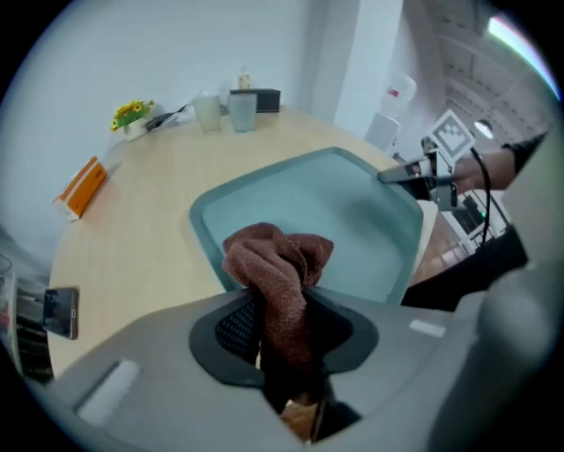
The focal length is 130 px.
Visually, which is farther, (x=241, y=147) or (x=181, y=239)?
(x=241, y=147)

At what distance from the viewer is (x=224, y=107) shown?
47.2 centimetres

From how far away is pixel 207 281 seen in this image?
0.362ft

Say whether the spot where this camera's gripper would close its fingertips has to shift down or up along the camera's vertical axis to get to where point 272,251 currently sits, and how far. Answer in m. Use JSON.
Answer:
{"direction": "up", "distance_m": 0.030}

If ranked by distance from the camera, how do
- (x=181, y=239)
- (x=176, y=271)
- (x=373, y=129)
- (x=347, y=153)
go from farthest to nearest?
(x=373, y=129) → (x=347, y=153) → (x=181, y=239) → (x=176, y=271)

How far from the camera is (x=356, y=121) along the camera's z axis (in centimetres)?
85.1

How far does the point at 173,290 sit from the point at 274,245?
10.9 cm

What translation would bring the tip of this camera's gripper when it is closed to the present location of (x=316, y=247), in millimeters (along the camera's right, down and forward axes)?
(22, -32, 4)

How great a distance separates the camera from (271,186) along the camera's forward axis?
19.1 centimetres

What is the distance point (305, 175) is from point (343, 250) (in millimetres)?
138

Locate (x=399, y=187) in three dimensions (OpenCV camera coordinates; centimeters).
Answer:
(24.9, -7.6, 22.4)

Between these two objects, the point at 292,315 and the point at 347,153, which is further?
the point at 347,153

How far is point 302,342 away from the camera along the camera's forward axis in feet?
0.265

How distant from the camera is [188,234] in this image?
13.5 cm

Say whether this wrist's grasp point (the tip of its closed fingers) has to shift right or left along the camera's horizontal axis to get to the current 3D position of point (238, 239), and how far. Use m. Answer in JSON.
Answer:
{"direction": "left", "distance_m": 0.051}

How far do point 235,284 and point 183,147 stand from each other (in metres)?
0.344

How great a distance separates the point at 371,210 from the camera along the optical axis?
18.8cm

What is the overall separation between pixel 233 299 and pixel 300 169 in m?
0.218

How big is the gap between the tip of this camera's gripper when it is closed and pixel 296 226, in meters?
0.068

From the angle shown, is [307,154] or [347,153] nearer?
[307,154]

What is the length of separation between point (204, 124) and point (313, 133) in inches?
12.71

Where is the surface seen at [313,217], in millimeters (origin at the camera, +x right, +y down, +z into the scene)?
(39, -7, 166)

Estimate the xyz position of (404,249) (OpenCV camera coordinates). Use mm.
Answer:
(179, 38, 153)

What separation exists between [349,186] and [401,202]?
0.123 m

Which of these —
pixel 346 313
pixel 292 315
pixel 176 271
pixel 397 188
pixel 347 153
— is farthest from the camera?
pixel 347 153

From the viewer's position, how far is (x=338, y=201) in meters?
0.189

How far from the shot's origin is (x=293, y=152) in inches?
10.51
